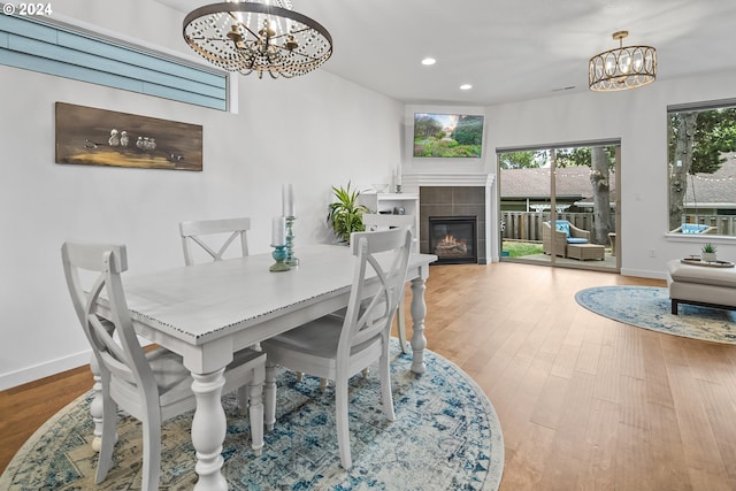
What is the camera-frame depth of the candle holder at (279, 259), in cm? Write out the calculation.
Opposite edges: (279, 244), (279, 272)
True span across the view ≈ 14.4 cm
Span in pixels = 272 − 244 = 28 px
Focal length ≈ 370 px
Depth = focal length × true span ÷ span in pixels = 370 × 14.4 ÷ 28 = 190.3 cm
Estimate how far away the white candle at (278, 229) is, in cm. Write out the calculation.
Opposite edges: (279, 216), (278, 246)
True span across the view ≈ 14.8 cm
Span in pixels = √((279 − 278)² + (246 − 216)²) = 30 px
Depth = focal length × true span ÷ span in pixels = 370 × 14.8 ÷ 30 = 182.5 cm
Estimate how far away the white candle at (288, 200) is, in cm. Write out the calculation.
Opposite edges: (288, 183), (289, 217)
True span across the view ≈ 17.0 cm
Span in pixels = √((289 − 288)² + (217 − 183)²) = 34 px
Depth = focal length × true span ÷ span in pixels = 370 × 17.0 ÷ 34 = 185.0 cm
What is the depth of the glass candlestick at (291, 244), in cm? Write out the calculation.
Opposite edges: (289, 216), (293, 266)
True span across the view ≈ 27.1 cm
Span in pixels = √((293 − 289)² + (266 − 216)²) = 50 px
Depth = focal length × true span ÷ span in pixels = 370 × 27.1 ÷ 50 = 200.5 cm
